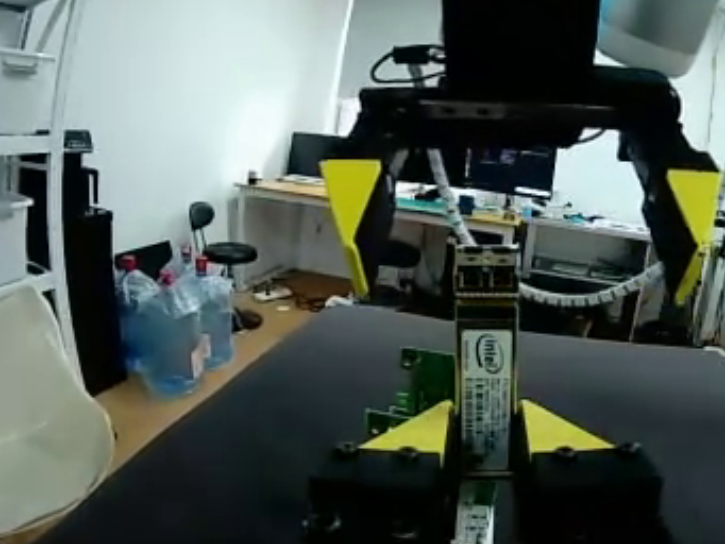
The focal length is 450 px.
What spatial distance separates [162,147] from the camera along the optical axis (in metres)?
2.206

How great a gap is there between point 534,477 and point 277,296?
3.007 metres

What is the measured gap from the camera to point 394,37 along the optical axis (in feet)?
9.634

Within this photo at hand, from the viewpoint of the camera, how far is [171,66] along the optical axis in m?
2.087

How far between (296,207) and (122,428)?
7.756 ft

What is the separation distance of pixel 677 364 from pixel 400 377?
1.388 ft

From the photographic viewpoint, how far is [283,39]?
285.8 cm

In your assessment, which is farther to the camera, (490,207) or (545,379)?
(490,207)

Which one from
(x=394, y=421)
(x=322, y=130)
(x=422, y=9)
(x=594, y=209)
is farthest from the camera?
(x=322, y=130)

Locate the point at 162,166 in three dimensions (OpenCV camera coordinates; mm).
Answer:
(-1127, -533, 2244)

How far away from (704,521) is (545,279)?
2461mm

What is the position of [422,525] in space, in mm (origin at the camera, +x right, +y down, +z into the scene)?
(8, 48, 75)

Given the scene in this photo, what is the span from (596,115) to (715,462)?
40.6 cm

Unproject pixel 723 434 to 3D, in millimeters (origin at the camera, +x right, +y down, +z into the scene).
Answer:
(393, 203, 363)

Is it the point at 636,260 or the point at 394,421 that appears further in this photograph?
the point at 636,260

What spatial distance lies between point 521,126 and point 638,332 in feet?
9.101

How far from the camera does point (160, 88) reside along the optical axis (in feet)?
6.777

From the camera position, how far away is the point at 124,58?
1786 millimetres

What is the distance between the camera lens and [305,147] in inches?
131.24

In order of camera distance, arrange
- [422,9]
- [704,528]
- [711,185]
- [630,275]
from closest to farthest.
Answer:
[711,185] → [704,528] → [630,275] → [422,9]

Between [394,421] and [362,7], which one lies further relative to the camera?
[362,7]

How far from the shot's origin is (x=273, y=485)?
0.341 meters

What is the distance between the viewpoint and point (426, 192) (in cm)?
287.9
